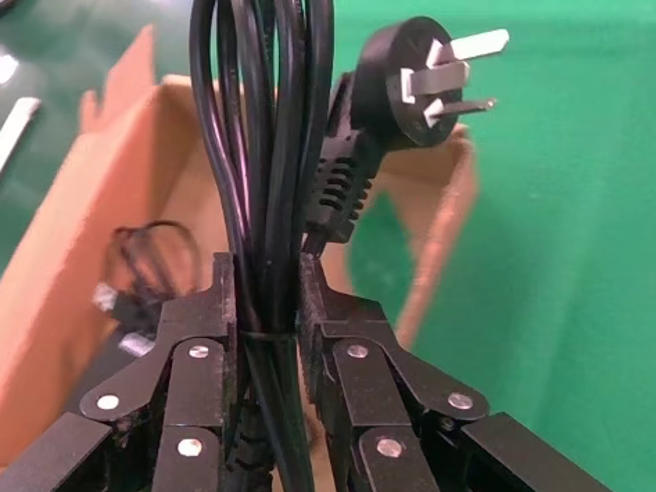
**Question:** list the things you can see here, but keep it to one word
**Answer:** cables

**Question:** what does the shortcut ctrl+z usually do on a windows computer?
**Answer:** undoes the last action

**Question:** Which is the more distant of the spot at pixel (405, 63) and the spot at pixel (193, 182)?
**Answer:** the spot at pixel (193, 182)

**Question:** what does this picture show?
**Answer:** it shows a robot-style gripper holding a coiled black power cord above an open cardboard box on a green surface.

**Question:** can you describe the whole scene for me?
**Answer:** a black two-jawed gripper is holding a bundled black power cable with a three-pin plug over an open cardboard box. inside the box there's another thin dark cable, a bit out of focus. the box sits on a green surface, with a pale object partly in view at the left edge.

